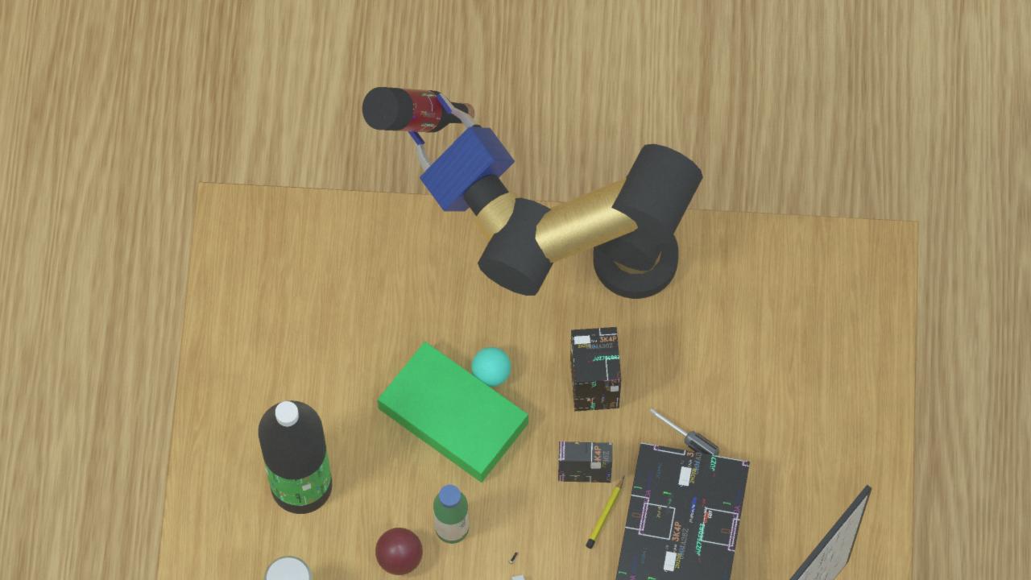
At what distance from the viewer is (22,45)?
5639 millimetres

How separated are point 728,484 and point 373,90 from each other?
0.74 meters

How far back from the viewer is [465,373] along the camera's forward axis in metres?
4.66

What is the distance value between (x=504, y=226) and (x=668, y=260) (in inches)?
12.10

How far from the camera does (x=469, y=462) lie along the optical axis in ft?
15.14

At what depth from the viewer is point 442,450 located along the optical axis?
4644 mm

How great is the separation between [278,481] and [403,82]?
126.8 centimetres

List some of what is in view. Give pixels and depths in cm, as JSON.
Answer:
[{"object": "pencil", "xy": [604, 515], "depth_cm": 462.1}, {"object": "bottle", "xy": [296, 457], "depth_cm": 441.1}]

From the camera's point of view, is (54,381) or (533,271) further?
(54,381)

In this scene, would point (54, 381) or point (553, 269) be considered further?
point (54, 381)

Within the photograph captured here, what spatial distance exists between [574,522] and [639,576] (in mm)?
144

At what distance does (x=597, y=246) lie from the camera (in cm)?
464.8

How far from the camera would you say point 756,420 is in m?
4.68

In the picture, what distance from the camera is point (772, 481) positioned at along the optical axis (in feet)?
15.25

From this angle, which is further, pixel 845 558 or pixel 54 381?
pixel 54 381

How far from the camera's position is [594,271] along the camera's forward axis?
476.6 cm

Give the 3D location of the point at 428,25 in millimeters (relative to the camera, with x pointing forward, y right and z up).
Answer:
(5651, -151, 456)

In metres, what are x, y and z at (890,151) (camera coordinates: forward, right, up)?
(5.562, 0.637, 0.236)
